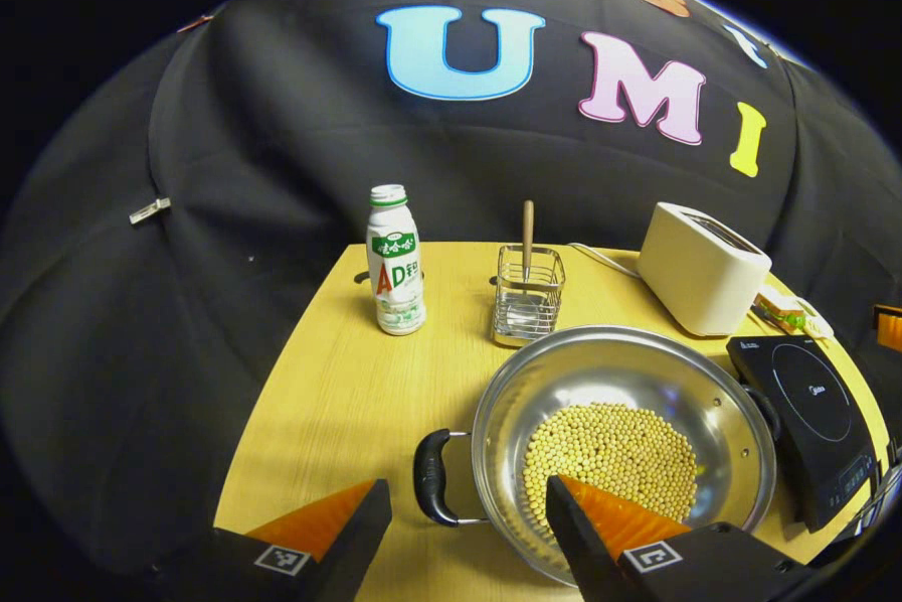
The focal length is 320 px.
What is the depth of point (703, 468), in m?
0.222
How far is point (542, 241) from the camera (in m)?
0.711
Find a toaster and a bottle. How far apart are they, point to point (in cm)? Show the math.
Toaster: at (702, 268), depth ≈ 35.5 cm
Bottle: at (395, 261), depth ≈ 32.9 cm
Offset in the image plane ≈ 41.4 cm
Depth offset = 35.5 - 32.9 = 2.6 cm
Straight-line distance = √(offset in the image plane² + depth offset²) = √(41.4² + 2.6²) = 41.5 cm
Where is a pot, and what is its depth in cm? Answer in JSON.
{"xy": [621, 442], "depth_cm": 26.8}
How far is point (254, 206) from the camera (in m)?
0.525
